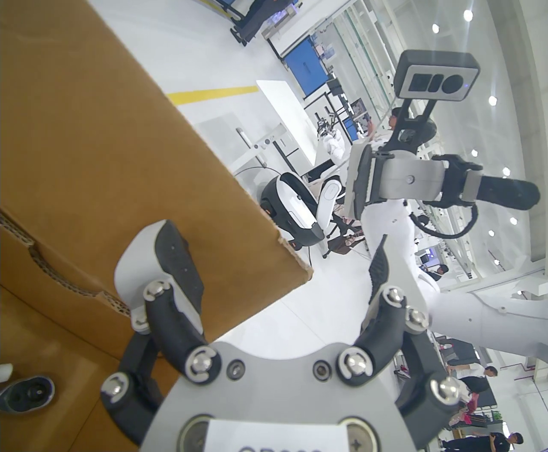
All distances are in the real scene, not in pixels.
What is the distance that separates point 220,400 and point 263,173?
7.181 feet

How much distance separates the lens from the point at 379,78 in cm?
606.0

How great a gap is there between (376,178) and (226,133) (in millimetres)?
2012

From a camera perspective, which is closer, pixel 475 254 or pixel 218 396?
pixel 218 396

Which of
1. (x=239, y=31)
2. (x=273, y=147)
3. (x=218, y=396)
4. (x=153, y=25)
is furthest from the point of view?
(x=239, y=31)

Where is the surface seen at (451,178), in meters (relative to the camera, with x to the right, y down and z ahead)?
(0.154, -0.042, 0.175)

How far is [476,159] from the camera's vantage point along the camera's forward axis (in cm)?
502.0

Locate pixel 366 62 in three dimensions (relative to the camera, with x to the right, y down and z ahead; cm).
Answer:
(259.5, -491.4, 586.0)

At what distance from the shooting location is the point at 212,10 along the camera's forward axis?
3098mm

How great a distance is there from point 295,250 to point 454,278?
606.4 cm

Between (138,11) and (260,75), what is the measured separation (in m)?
2.472

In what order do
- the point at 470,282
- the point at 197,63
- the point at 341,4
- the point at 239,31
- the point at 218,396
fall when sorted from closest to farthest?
the point at 218,396 < the point at 197,63 < the point at 239,31 < the point at 341,4 < the point at 470,282

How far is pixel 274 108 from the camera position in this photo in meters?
1.166

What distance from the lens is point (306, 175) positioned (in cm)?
280.7

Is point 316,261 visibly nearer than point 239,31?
Yes

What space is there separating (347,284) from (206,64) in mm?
3208

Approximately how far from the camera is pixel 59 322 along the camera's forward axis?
196 millimetres

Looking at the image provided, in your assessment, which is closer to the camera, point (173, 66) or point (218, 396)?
point (218, 396)

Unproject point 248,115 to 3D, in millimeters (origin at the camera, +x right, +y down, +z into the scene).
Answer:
(-384, -1366, 2497)

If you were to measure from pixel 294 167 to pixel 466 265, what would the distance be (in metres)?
5.858

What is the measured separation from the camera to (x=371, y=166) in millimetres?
179

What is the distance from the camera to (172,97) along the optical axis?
4.893 feet

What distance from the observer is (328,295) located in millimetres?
2256
